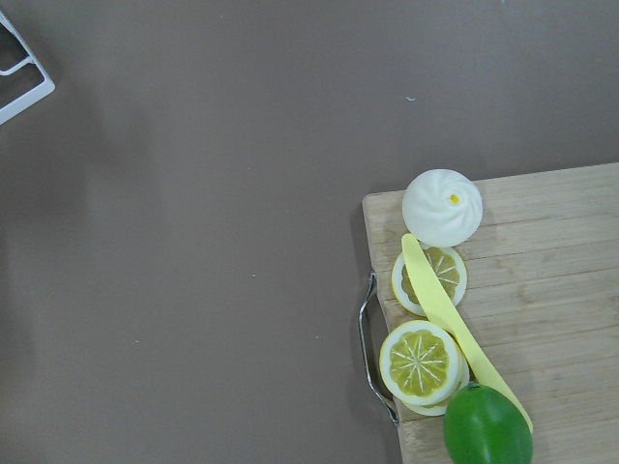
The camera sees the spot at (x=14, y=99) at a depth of 36.6 centimetres.
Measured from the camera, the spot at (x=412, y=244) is 34.7 centimetres away.
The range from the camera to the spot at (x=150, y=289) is 35.2 centimetres.
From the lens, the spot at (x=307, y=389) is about 34.6 centimetres away.
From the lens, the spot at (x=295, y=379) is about 34.7 centimetres away.
